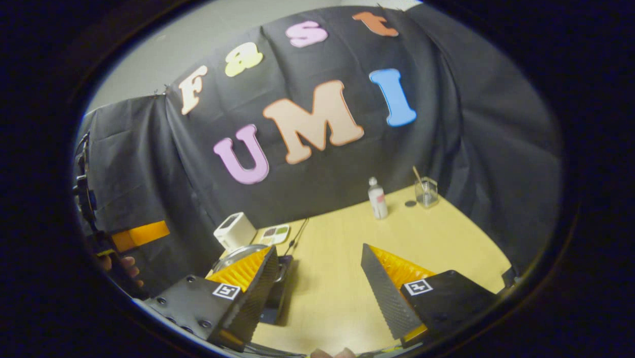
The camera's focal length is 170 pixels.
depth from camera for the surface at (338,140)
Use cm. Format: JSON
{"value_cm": 67.6}
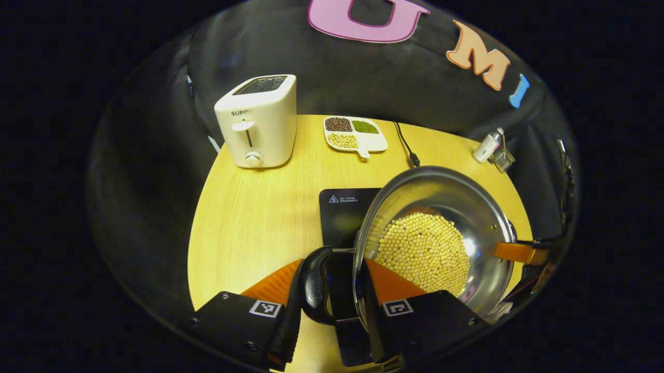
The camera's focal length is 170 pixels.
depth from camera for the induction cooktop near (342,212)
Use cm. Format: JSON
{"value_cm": 22.4}
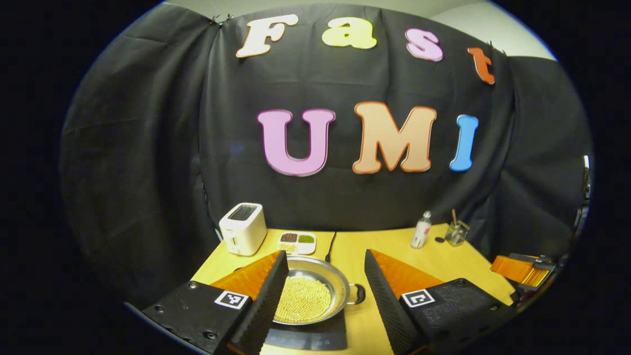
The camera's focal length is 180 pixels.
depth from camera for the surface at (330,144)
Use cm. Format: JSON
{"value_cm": 65.6}
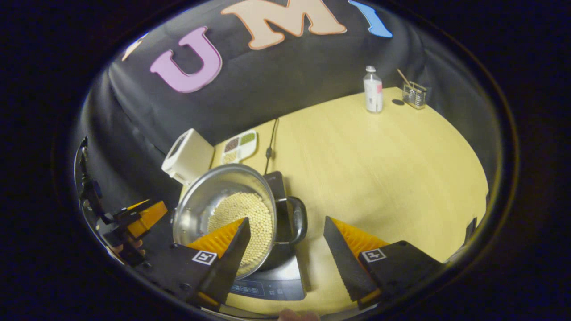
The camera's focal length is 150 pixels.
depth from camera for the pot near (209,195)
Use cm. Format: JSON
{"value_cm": 27.4}
